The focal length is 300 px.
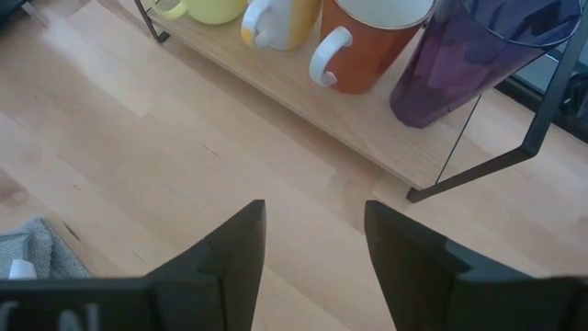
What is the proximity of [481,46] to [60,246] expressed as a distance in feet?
1.44

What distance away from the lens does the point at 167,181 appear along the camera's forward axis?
0.35 meters

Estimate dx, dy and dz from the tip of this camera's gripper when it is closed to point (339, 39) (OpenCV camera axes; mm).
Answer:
(29, -125, 140)

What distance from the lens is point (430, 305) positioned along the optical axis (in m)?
0.07

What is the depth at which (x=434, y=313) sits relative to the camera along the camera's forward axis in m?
0.06

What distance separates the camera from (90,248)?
1.059 ft

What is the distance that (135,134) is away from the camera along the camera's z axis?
0.37 meters

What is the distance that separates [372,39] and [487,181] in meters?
0.26

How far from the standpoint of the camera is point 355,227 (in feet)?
1.15

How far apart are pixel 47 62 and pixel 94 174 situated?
6.99 inches

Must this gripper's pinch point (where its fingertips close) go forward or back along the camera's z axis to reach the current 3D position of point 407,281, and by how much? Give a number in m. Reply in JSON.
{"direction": "back", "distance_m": 0.034}

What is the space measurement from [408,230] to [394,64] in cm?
33.9

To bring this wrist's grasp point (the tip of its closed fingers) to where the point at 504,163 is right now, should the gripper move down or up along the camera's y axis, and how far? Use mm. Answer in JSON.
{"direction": "up", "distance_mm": 21}

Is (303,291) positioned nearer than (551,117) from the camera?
No

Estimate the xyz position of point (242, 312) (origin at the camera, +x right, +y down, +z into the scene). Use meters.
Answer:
(-0.012, 0.036, 0.073)

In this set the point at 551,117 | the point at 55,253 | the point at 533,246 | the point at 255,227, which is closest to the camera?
the point at 255,227

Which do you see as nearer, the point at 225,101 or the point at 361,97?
the point at 361,97

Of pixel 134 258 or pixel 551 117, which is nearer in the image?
pixel 551 117

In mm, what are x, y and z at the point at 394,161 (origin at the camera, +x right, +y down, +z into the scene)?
(114, -5, 330)

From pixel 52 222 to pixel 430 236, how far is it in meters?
0.40

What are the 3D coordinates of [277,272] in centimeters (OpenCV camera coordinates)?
(-1.6, 11.8, 32.8)

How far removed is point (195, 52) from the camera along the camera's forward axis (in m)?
0.41

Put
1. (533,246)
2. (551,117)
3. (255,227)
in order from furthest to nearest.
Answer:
(533,246) → (551,117) → (255,227)

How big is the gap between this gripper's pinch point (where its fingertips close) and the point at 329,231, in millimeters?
246

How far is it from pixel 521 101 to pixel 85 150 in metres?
0.58

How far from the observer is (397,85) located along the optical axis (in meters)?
0.34

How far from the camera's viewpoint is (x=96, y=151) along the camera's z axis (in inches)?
14.05
